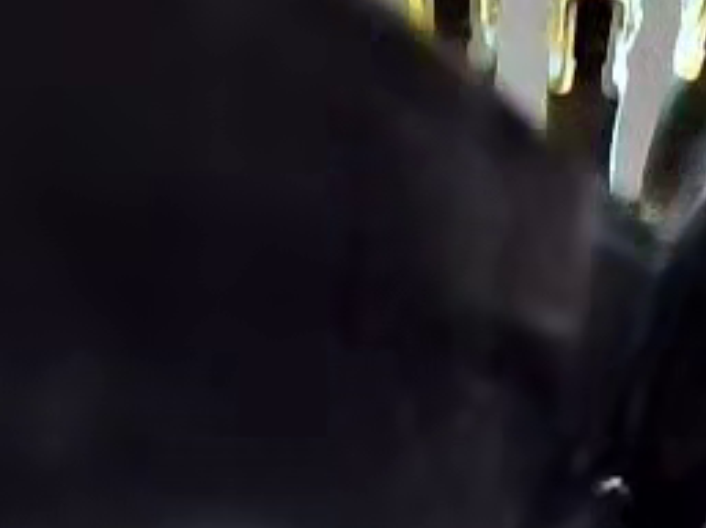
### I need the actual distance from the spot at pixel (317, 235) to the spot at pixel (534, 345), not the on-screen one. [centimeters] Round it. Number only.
4

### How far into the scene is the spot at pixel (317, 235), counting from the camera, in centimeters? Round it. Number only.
6

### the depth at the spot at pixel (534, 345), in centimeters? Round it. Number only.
9

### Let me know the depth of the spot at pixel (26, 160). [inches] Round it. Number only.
2

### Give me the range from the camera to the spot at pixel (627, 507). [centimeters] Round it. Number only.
12

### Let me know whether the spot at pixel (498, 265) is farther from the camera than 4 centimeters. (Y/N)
Y

